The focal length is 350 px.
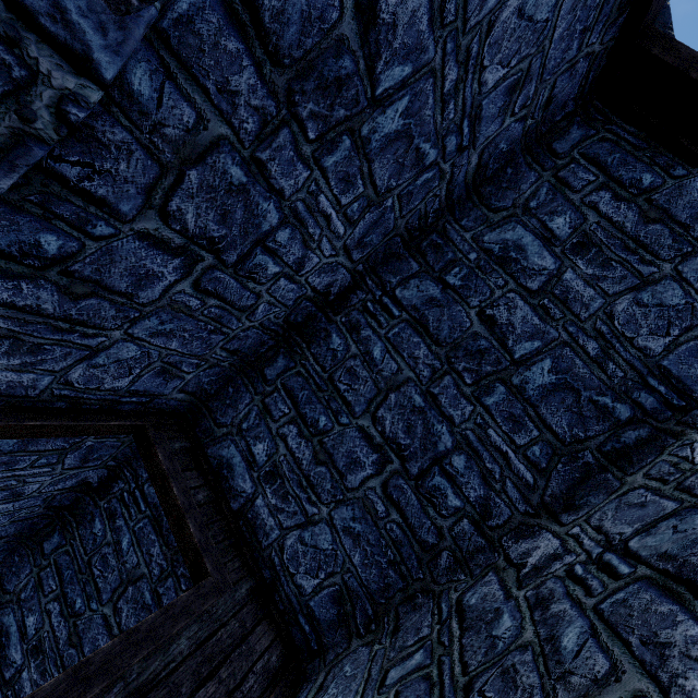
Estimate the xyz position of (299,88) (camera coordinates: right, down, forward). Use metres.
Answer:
(-0.27, -1.43, 1.92)

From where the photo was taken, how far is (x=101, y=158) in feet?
5.41

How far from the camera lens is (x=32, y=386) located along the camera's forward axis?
2545mm

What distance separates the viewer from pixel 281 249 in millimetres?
2893

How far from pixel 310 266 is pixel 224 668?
3.37 m

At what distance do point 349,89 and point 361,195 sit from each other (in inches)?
34.6

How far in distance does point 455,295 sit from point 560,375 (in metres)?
1.26

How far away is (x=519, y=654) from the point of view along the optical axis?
1.78 meters

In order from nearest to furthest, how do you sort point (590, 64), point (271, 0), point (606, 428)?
1. point (271, 0)
2. point (606, 428)
3. point (590, 64)

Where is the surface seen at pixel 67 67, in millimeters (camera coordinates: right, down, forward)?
(-1000, -1000, 1238)

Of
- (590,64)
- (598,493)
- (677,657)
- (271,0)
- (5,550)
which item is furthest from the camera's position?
(5,550)

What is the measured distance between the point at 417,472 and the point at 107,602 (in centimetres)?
395

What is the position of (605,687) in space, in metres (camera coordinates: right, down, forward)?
(0.99, 1.30, 1.34)

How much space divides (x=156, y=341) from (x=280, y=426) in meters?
1.61

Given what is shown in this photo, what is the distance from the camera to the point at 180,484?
3.50 metres

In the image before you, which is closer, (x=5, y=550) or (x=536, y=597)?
(x=536, y=597)

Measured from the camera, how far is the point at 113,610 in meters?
4.03

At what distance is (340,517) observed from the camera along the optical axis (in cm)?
354

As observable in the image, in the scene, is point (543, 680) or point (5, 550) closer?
point (543, 680)

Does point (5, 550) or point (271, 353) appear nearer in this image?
point (271, 353)

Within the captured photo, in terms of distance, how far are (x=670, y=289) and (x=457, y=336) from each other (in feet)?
6.18

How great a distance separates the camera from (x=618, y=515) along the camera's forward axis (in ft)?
7.66

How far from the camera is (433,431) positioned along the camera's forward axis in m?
3.47
